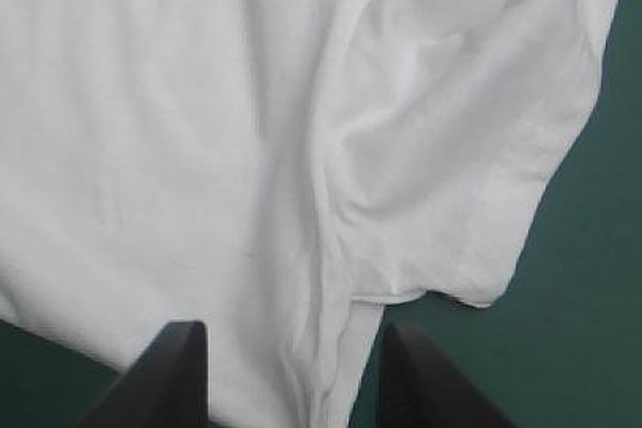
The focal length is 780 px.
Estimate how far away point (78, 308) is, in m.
0.308
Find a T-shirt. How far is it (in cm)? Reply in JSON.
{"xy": [259, 84], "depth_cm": 32.7}
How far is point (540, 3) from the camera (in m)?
0.309
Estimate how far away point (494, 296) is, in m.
0.302
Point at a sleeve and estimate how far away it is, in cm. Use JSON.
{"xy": [472, 67], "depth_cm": 31.0}
